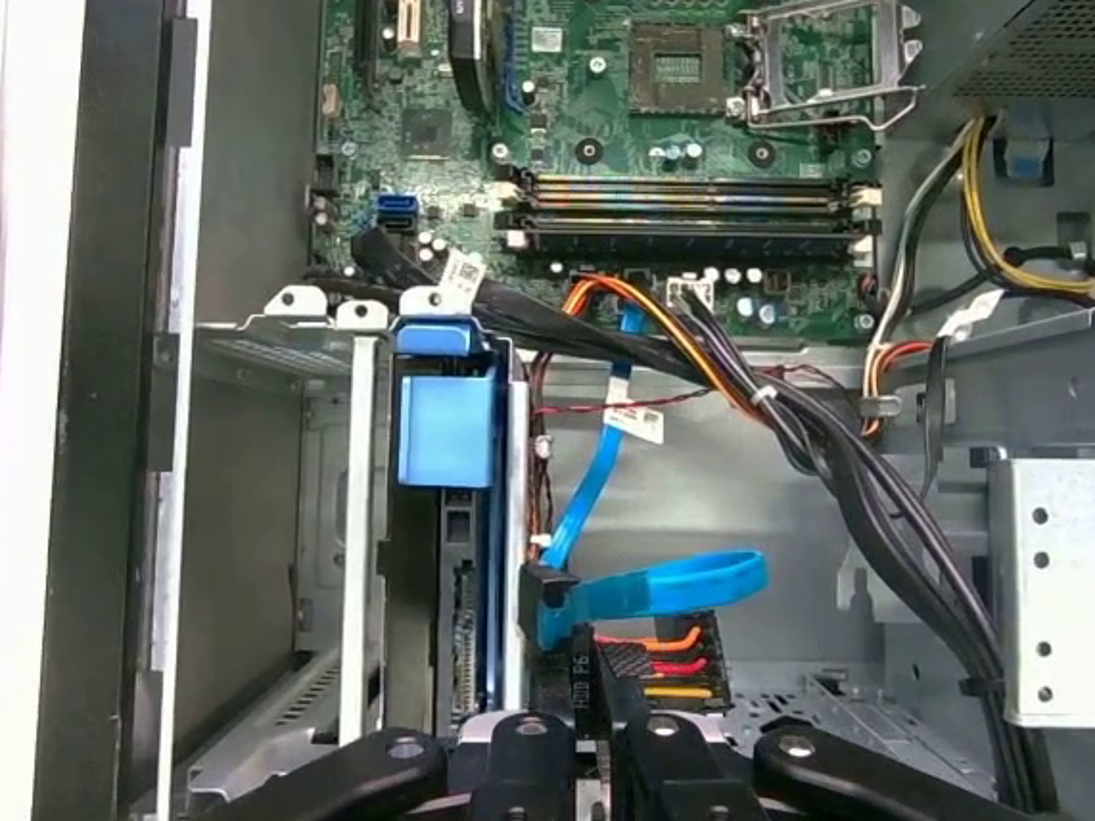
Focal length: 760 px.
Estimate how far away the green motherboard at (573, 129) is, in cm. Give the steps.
Actual size: about 23.8 cm
Edges: (319, 129), (867, 129)
Size in pixels = 867 - 319 = 548 px
Distance from the camera = focal length * actual size / size in pixels = 760 * 23.8 / 548 = 33.0 cm
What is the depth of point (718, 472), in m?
0.338
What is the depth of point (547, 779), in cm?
9.7
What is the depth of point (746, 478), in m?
0.338
